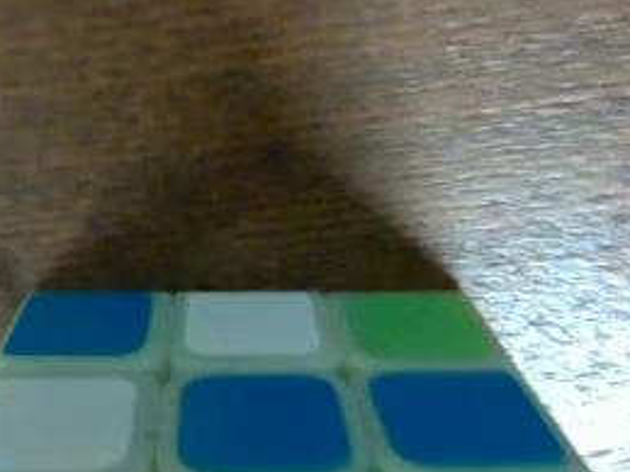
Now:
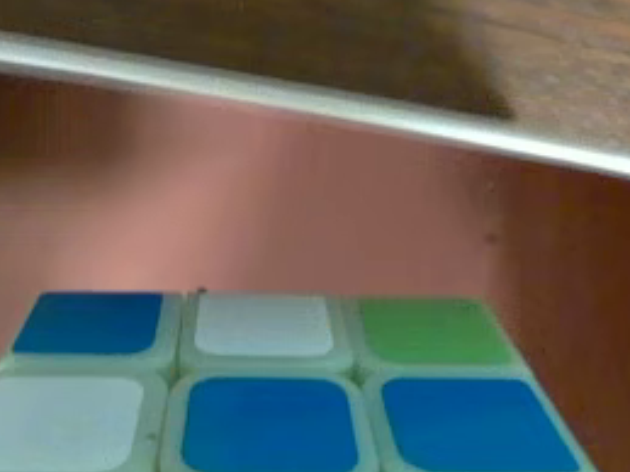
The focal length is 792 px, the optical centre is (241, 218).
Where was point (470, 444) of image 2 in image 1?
on the gripper
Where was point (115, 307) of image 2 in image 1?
on the gripper
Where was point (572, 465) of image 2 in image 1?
on the gripper
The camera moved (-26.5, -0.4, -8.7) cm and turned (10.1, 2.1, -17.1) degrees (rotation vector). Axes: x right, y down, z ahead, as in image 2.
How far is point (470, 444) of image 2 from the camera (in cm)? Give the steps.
Same point in image 1: it moves with the camera, so can't triangulate
Estimated depth: about 7.0 cm
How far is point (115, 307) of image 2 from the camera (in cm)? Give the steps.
Same point in image 1: it moves with the camera, so can't triangulate
Estimated depth: about 9.4 cm
